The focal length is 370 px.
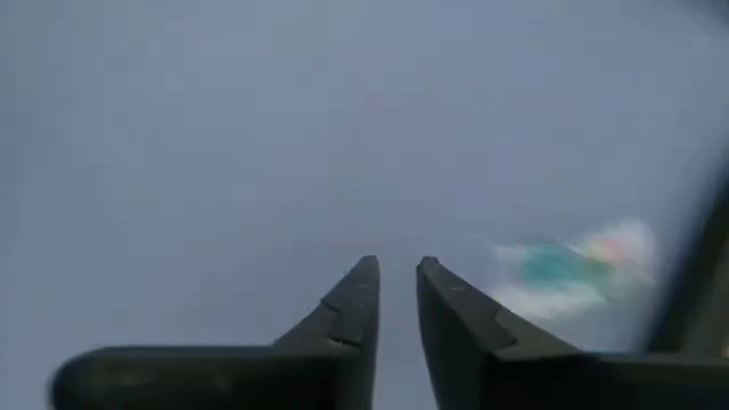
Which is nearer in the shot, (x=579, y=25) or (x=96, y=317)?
(x=96, y=317)

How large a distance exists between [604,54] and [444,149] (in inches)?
3.36

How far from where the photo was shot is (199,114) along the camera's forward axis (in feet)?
0.504

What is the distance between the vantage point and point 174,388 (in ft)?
0.120

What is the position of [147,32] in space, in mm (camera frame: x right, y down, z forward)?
(-93, -75, 156)

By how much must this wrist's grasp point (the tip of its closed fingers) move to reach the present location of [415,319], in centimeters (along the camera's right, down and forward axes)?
(0.9, 2.6, 4.1)

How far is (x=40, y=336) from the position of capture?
14.3 cm

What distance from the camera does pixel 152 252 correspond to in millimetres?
148

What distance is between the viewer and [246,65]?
156mm

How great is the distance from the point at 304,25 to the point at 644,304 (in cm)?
18.6

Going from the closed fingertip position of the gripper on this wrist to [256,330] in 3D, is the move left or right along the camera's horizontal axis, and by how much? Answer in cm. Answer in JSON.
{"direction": "left", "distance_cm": 5.4}

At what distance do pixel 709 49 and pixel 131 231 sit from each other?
261 mm

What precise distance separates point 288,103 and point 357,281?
0.098 meters

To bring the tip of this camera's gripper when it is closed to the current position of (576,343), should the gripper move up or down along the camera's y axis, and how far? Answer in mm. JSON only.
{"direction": "down", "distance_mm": 36}

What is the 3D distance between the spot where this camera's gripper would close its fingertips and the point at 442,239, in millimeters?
49

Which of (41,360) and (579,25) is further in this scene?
(579,25)

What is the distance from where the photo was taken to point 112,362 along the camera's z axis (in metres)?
0.035

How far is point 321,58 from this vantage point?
0.158 metres

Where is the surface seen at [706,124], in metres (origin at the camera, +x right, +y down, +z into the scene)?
(0.150, -0.037, 0.163)

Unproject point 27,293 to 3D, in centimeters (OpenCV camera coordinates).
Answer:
(-13.3, 3.3, 14.4)

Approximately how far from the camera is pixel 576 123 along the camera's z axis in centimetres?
16.0

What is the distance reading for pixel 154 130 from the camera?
152 mm

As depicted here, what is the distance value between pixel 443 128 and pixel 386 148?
1.02 inches

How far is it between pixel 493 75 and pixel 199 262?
0.478 feet
